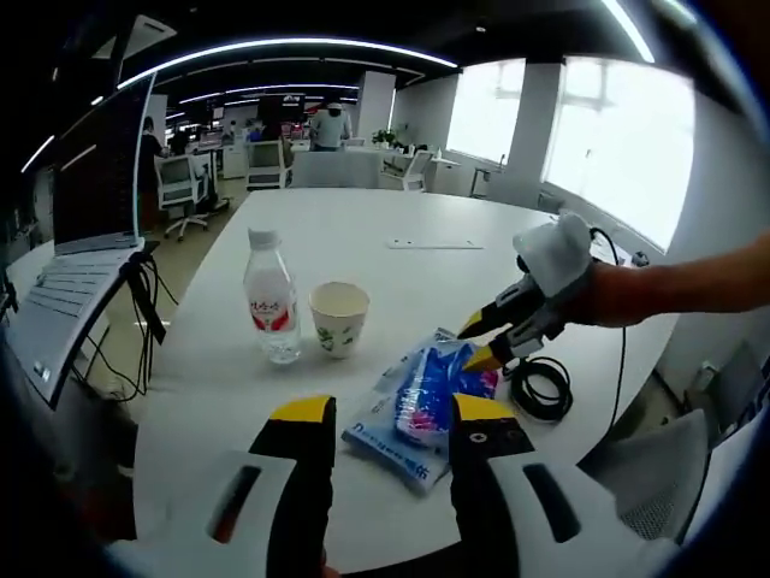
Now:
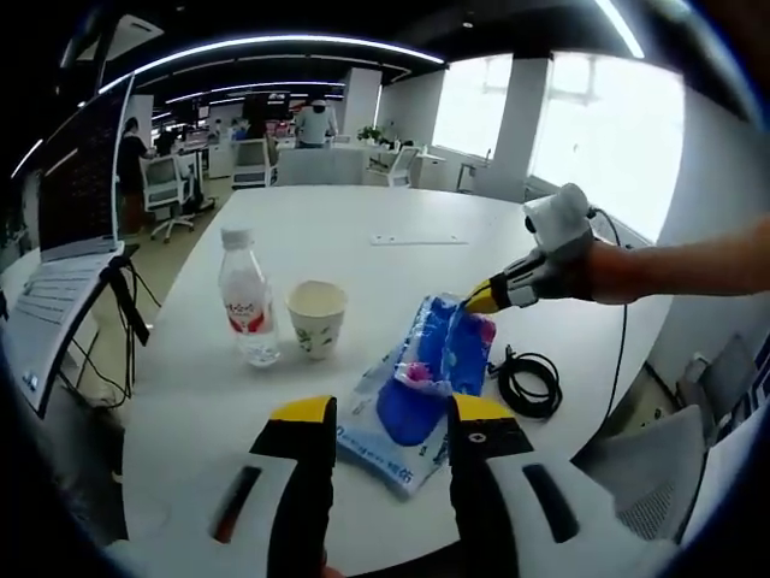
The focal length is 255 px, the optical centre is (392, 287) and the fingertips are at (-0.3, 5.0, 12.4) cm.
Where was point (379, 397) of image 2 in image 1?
[397, 397]
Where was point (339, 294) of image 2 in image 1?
[362, 295]
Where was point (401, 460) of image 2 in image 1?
[417, 457]
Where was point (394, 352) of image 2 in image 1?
[412, 353]
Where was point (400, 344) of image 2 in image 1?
[418, 347]
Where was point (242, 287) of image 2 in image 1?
[268, 286]
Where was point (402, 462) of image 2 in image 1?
[419, 458]
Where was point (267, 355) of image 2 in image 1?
[288, 354]
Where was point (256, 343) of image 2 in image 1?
[279, 341]
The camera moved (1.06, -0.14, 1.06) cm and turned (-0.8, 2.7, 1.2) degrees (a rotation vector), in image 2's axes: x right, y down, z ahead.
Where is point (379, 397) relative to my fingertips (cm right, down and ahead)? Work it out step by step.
Same point in image 1: (397, 397)
Lens distortion: small
Corrected for the turn = (397, 397) rotated by (0.8, -2.7, -1.2) degrees = (387, 393)
Parallax in x = 387 − 379 = 8 px, too small to triangulate
Depth ≈ 26.0 cm
Right of the camera ≈ -1.4 cm
Down from the camera ≈ 12.1 cm
From the fingertips = (right, down, depth) − fingertips = (-1.4, 12.1, 26.0) − (-0.3, 5.0, 12.4) = (-1.1, 7.1, 13.6) cm
Is that point where the fingertips would close? no
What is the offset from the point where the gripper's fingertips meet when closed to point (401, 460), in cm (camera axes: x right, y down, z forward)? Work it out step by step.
Same point in image 1: (417, 457)
Lens distortion: too large to triangulate
Depth ≈ 20.5 cm
Right of the camera ≈ 0.8 cm
Down from the camera ≈ 16.8 cm
From the fingertips = (right, down, depth) − fingertips = (0.8, 16.8, 20.5) − (-0.3, 5.0, 12.4) = (1.1, 11.8, 8.1) cm
Is that point where the fingertips would close? no
